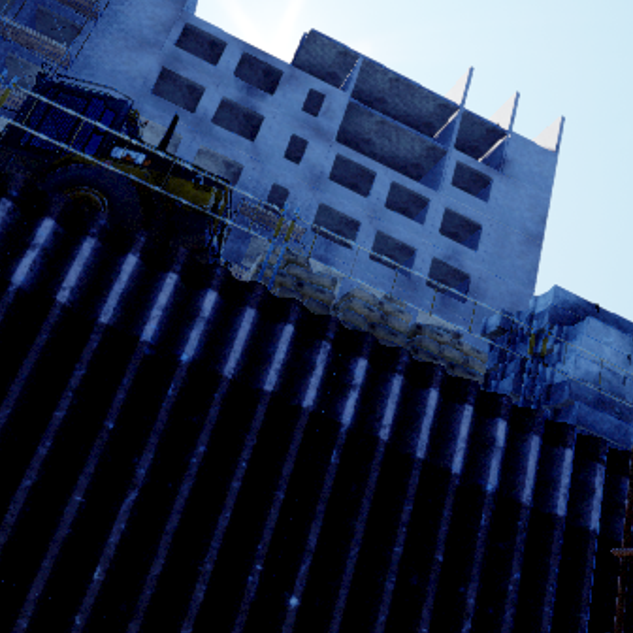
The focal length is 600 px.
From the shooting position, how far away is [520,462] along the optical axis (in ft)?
25.9

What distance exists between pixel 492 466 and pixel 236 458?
3247 mm

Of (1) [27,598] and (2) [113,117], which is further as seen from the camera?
(2) [113,117]

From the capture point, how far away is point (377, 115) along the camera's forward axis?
42.4m

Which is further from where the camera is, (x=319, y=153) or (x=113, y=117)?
(x=319, y=153)

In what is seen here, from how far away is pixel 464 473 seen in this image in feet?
25.0

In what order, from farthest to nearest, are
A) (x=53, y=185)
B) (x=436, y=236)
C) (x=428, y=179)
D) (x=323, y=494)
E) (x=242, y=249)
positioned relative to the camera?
(x=428, y=179), (x=436, y=236), (x=242, y=249), (x=53, y=185), (x=323, y=494)

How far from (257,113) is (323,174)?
560 cm

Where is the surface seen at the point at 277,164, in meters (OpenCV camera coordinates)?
(-2.60, -9.22, 37.68)

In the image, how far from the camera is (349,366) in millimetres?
7425

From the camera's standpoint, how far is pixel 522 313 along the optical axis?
11.9 meters

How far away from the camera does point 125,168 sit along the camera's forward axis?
31.6 ft

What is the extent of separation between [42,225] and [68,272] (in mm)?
623

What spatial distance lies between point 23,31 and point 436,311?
28.7m

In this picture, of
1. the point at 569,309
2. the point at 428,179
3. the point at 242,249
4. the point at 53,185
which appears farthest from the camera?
the point at 428,179

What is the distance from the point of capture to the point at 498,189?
4403 cm

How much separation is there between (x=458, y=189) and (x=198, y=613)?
39972 mm

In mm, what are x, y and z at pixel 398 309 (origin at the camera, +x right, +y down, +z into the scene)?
(1138, -75, 9106)

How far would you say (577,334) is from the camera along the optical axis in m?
10.3

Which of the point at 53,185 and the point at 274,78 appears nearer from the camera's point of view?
the point at 53,185

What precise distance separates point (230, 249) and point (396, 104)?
19.8m

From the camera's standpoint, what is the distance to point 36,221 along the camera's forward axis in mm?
6508

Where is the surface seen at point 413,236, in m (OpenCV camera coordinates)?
(5.85, -4.96, 39.83)
